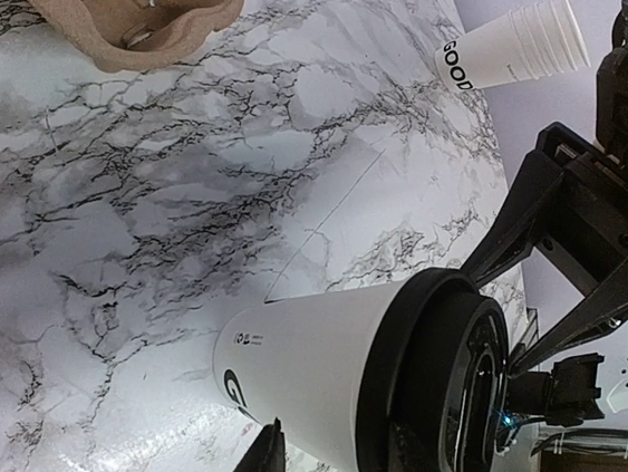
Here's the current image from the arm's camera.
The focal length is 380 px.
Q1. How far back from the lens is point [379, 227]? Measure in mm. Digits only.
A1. 290

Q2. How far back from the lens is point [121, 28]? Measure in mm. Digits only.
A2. 162

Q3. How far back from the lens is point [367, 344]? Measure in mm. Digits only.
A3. 106

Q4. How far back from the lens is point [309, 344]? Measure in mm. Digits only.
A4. 126

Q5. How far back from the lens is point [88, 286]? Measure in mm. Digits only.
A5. 145

